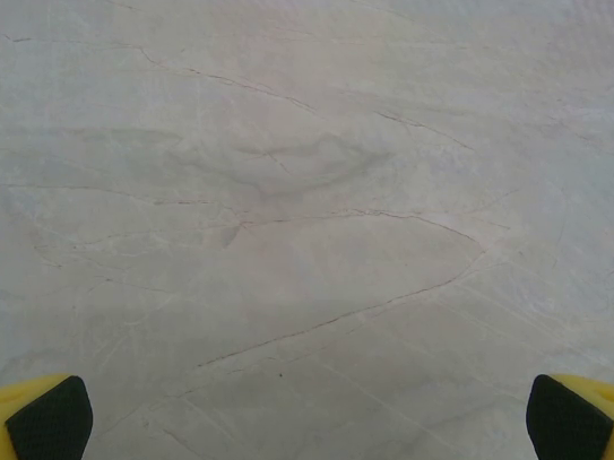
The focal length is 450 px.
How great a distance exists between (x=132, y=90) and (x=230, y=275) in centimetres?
12.1

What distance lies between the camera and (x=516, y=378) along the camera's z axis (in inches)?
5.91

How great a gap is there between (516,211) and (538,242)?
0.055ft

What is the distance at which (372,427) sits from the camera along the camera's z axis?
0.14 meters

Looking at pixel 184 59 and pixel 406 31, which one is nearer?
pixel 184 59

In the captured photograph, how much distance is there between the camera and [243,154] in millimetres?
203

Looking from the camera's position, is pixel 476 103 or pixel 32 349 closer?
pixel 32 349

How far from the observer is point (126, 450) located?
0.425 ft

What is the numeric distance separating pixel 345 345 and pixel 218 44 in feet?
0.62

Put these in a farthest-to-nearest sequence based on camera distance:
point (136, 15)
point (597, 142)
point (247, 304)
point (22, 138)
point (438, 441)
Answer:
point (136, 15)
point (597, 142)
point (22, 138)
point (247, 304)
point (438, 441)

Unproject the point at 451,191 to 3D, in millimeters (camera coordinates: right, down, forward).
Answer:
(65, -17, 198)

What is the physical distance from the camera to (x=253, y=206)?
0.19 m

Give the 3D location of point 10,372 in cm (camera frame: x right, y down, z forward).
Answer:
(-9.5, 4.6, 14.0)

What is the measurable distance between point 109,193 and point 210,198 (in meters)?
0.04

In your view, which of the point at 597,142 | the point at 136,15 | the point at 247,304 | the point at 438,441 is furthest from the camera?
the point at 136,15

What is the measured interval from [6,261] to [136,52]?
138 millimetres

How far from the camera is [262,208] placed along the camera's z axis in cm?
18.6

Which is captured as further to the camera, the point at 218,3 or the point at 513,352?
the point at 218,3

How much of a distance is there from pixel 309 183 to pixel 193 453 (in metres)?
0.11

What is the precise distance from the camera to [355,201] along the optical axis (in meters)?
0.19

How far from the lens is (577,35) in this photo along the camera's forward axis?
0.938 ft

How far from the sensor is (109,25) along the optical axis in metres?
0.26

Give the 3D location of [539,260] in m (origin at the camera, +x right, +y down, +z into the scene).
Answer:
(0.095, 0.012, 0.179)
